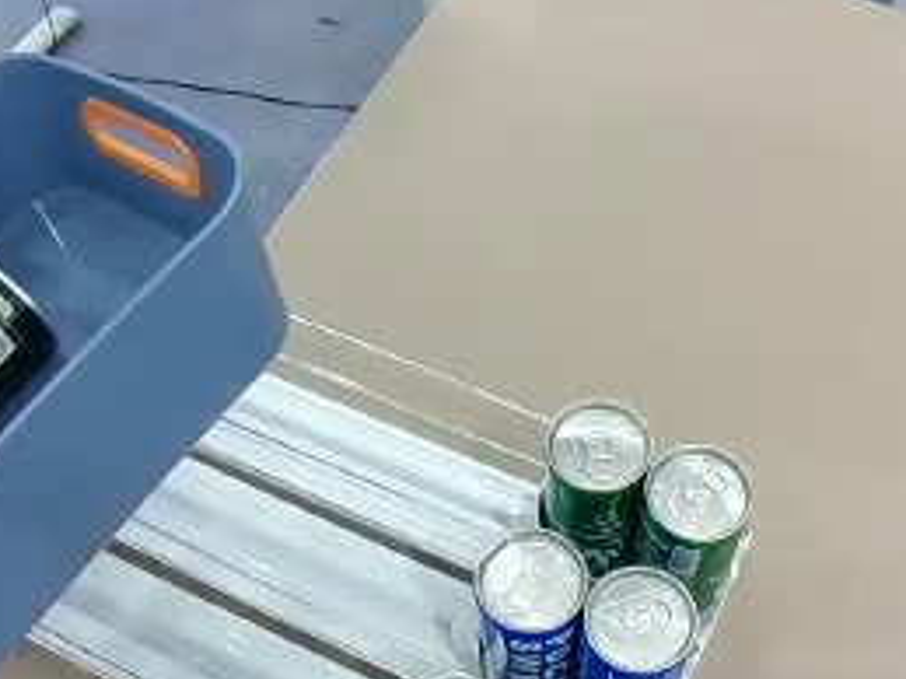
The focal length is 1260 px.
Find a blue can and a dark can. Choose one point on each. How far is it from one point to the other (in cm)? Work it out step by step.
Blue can: at (529, 582), depth ≈ 57.0 cm
Dark can: at (701, 491), depth ≈ 58.8 cm
Gap across the image ≈ 9.1 cm
Depth gap = 58.8 - 57.0 = 1.8 cm
Distance = √(gap across the image² + depth gap²) = √(9.1² + 1.8²) = 9.3 cm
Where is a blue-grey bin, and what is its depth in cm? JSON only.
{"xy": [117, 176], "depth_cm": 57.3}
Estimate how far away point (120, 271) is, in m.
0.578
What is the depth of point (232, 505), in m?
0.746
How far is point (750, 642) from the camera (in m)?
0.705
